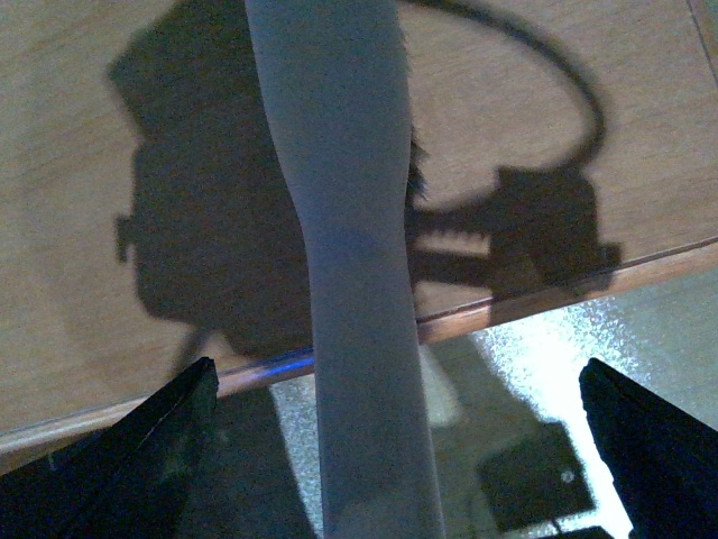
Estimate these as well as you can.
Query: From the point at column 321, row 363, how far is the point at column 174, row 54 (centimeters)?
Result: 15 cm
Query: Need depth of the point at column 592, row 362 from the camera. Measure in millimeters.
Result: 98 mm
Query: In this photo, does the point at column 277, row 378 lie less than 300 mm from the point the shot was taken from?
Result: yes
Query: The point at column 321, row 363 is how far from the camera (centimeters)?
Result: 10 cm
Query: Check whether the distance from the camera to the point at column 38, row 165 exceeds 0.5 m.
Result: no
